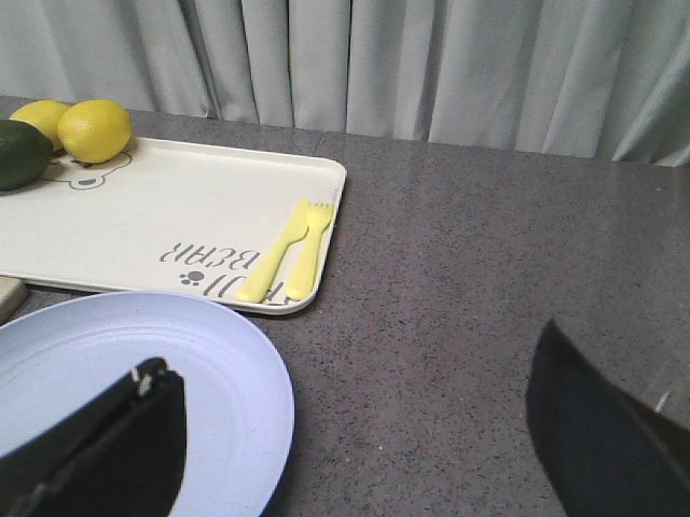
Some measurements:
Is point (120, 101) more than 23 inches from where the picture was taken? yes
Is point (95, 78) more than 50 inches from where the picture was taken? no
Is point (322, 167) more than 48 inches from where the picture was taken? no
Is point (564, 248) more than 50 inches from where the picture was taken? no
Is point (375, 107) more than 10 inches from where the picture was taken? yes
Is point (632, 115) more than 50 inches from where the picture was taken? no
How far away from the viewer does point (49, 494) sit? 2.7 inches
